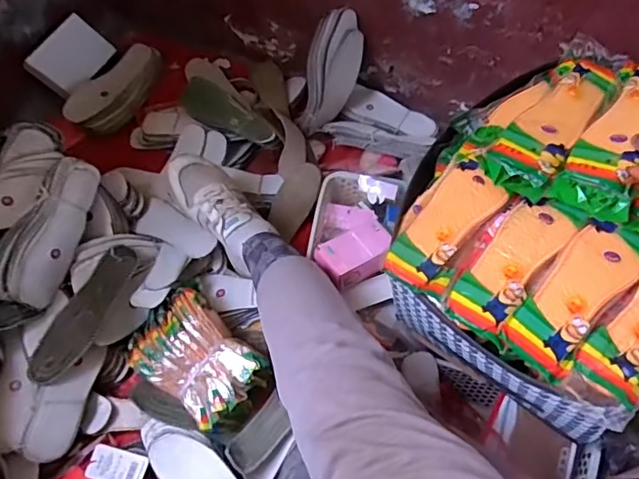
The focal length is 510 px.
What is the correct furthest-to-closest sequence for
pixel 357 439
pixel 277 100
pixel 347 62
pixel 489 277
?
1. pixel 277 100
2. pixel 347 62
3. pixel 489 277
4. pixel 357 439

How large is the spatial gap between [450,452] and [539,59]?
67.4 cm

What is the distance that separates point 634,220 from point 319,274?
379 millimetres

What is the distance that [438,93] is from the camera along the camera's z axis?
3.269ft

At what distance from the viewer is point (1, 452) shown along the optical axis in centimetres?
74.1

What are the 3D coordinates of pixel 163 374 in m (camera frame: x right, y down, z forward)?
(-0.224, 0.198, 0.779)

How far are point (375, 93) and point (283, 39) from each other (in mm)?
216

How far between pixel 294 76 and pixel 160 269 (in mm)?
525

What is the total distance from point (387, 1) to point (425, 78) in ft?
0.536

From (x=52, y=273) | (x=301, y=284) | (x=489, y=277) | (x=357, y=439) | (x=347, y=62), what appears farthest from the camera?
(x=347, y=62)

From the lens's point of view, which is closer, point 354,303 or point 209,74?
point 354,303

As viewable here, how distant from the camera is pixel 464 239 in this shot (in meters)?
0.549

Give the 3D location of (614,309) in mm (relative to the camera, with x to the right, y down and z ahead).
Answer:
(298, 71, 488)

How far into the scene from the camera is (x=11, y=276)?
798mm

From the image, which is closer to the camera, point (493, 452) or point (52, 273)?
point (493, 452)

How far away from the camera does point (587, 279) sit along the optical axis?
484 millimetres

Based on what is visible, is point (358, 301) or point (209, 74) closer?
point (358, 301)

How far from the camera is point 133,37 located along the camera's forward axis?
1.288 meters

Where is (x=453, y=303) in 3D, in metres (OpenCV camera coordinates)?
(0.136, 0.065, 0.508)

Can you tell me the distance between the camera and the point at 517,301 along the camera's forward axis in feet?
1.609

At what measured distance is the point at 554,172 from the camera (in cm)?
53.7

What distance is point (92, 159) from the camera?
110.8 centimetres

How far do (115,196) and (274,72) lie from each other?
16.86 inches
